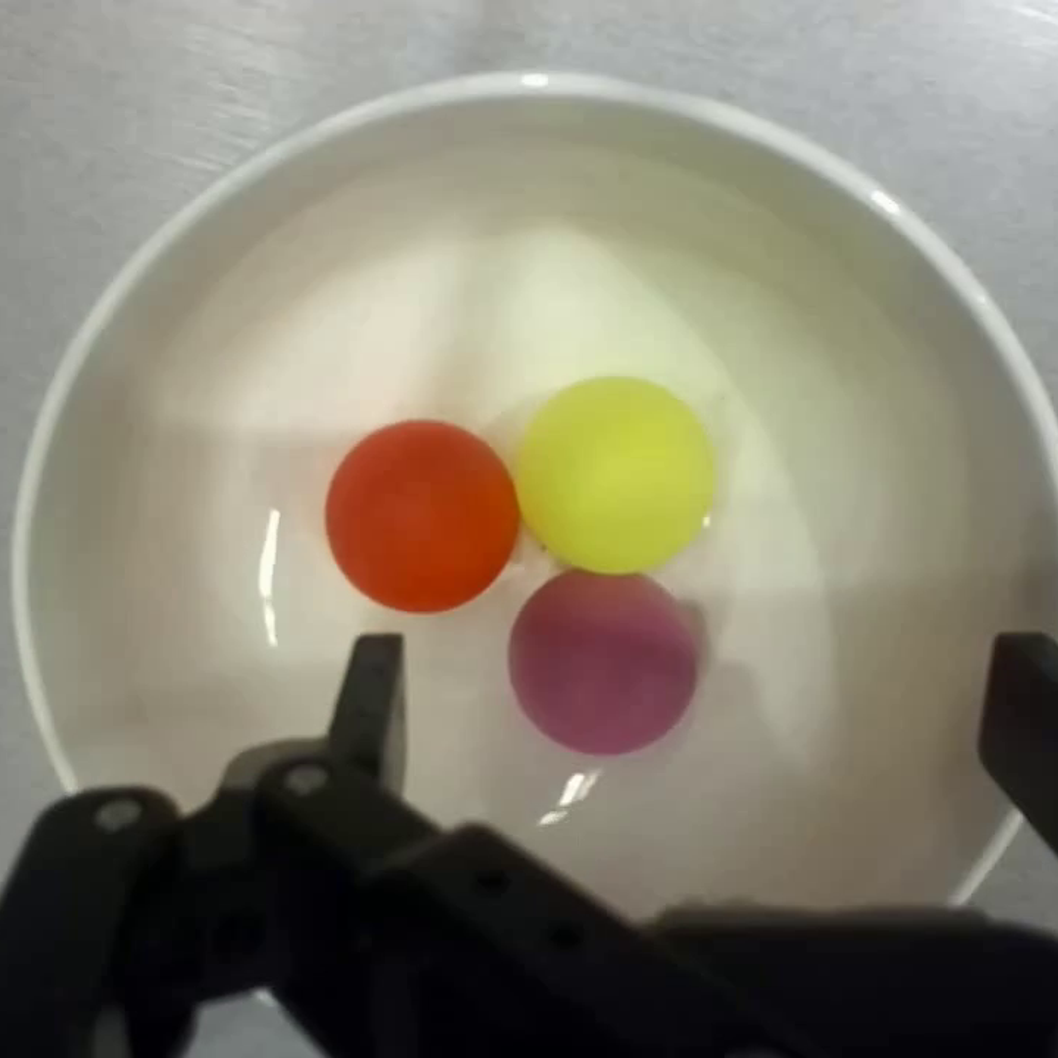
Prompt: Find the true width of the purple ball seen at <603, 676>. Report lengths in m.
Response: 0.037 metres

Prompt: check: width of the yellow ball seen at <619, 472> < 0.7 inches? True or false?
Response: false

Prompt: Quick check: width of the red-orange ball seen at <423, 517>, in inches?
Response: 1.5 inches

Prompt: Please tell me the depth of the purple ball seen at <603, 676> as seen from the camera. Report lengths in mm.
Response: 207 millimetres

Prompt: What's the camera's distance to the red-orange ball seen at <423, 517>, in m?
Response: 0.204 metres

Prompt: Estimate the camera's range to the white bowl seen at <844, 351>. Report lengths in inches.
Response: 7.6 inches

